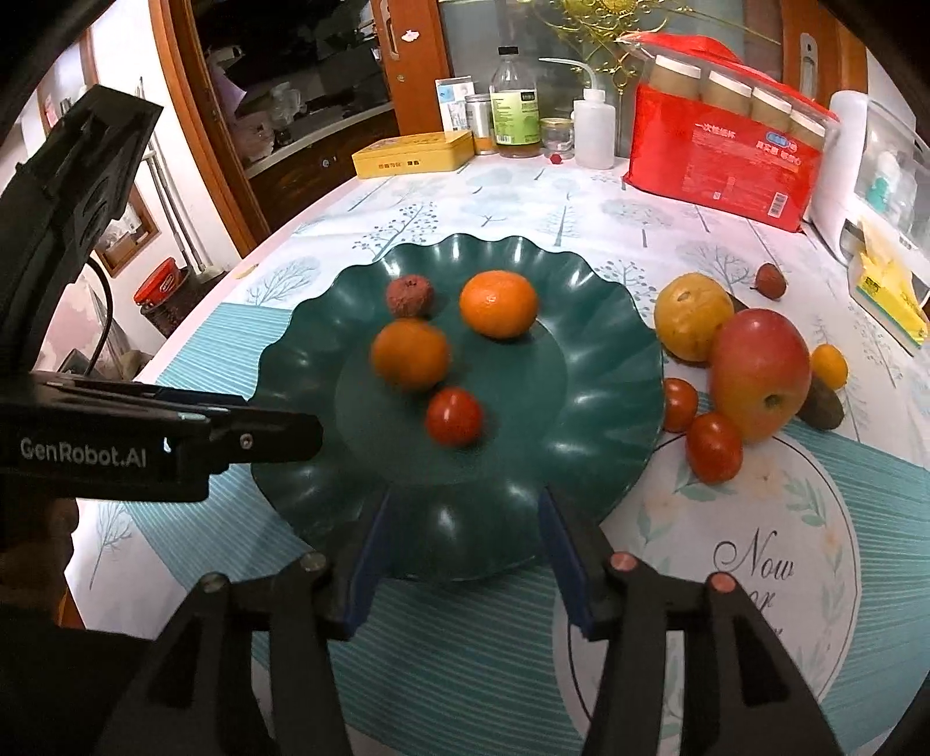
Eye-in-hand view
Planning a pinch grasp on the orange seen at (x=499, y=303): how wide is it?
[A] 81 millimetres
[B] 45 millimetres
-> [B]
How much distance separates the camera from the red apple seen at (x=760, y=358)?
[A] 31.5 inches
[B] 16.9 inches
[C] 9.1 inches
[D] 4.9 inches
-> [D]
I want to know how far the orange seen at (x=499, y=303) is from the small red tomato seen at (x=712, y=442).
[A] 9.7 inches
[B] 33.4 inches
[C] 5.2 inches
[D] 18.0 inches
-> [C]
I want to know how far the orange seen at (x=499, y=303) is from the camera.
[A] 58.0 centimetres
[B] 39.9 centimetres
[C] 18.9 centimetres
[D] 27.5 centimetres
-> [C]
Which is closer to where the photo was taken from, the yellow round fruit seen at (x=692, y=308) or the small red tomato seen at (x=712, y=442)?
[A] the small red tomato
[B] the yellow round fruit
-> [A]
